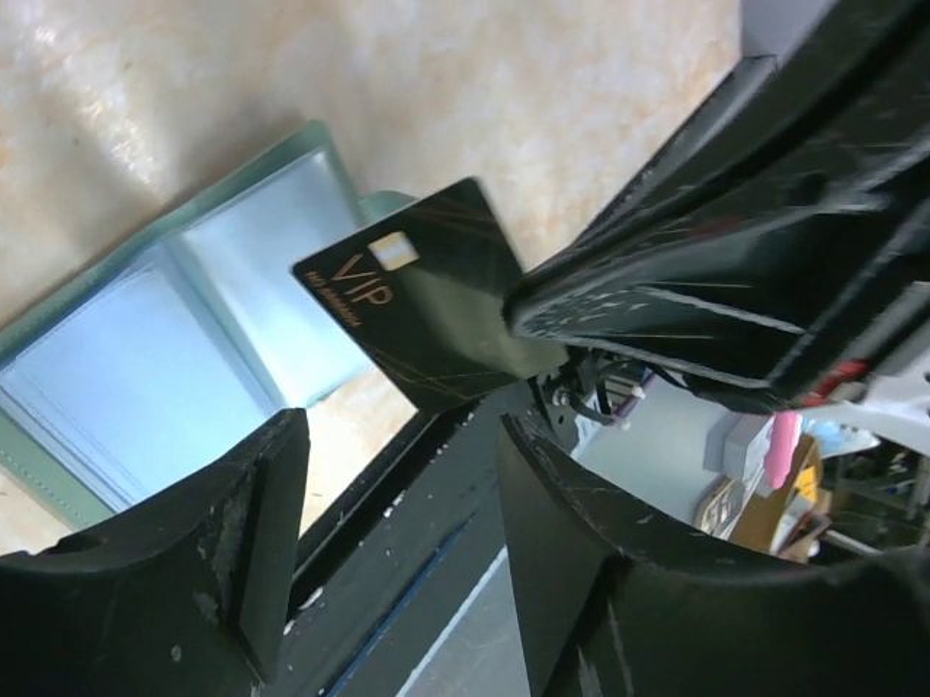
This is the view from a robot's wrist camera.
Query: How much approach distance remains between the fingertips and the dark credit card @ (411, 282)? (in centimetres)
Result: About 4.0 centimetres
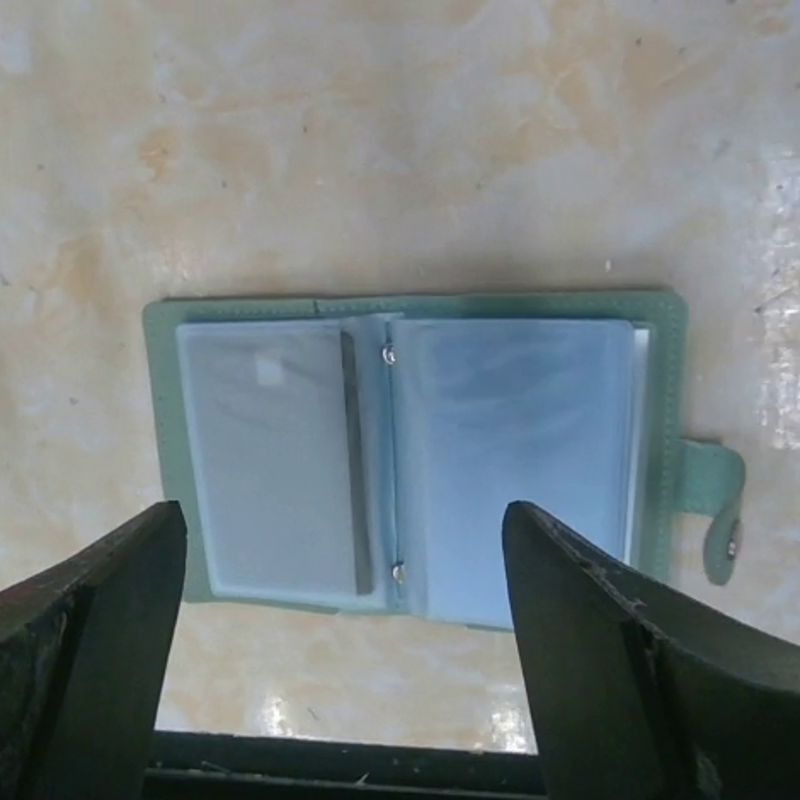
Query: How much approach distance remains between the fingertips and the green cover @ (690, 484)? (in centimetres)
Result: About 3.9 centimetres
